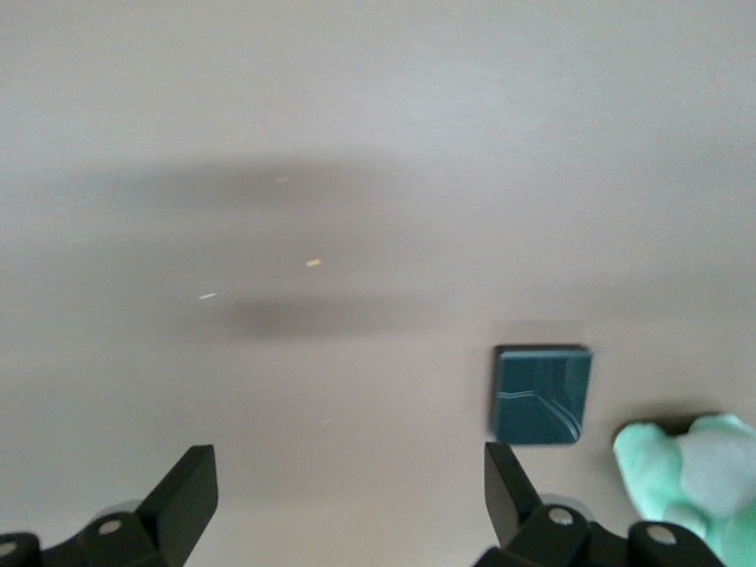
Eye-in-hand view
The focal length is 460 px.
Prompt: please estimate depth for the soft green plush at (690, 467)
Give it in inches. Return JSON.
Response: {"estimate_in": 12.5}

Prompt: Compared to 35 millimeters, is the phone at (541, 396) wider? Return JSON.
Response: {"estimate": true}

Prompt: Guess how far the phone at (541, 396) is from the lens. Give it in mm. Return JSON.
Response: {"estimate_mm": 357}

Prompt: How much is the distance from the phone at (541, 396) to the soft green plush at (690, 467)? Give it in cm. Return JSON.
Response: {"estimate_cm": 10.7}

